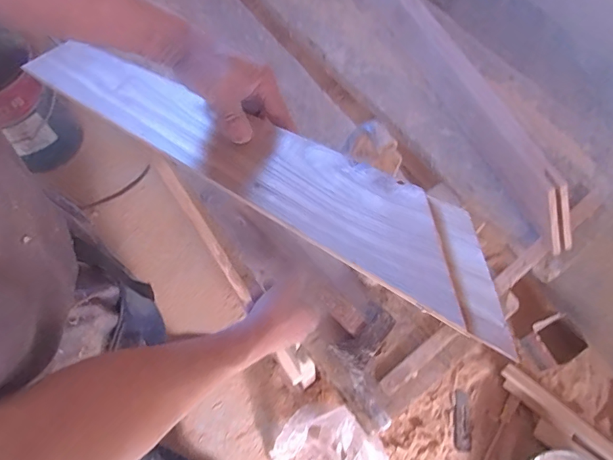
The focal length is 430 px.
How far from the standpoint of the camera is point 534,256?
0.682 metres

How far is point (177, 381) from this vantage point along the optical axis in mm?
378

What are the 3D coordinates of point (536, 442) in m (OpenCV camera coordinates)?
(0.627, 0.577, 1.142)

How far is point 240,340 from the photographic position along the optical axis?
1.416 ft

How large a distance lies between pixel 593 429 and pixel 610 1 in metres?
1.072

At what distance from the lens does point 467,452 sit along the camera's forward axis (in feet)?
3.782

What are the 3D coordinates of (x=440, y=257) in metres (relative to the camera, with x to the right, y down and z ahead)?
(0.097, 0.020, 0.302)

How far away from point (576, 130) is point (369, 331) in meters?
0.582

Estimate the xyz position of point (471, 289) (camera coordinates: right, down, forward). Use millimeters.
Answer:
(117, 42, 296)

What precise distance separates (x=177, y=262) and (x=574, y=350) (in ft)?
3.980

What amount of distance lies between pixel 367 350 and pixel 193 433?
827 millimetres

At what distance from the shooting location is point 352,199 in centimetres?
35.3

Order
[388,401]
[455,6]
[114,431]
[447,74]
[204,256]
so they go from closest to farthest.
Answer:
[114,431] < [388,401] < [447,74] < [455,6] < [204,256]

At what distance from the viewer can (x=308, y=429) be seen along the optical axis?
1.113 meters

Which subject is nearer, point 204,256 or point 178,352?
point 178,352

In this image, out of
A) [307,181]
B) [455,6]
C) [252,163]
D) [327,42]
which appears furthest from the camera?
[455,6]

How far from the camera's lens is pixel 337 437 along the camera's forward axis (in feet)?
3.651

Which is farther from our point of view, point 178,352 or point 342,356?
point 342,356

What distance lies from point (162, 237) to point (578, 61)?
124.7cm

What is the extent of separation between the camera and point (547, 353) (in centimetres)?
120.2

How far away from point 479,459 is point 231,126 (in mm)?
1150

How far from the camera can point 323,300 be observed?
602mm

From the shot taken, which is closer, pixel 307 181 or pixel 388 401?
pixel 307 181
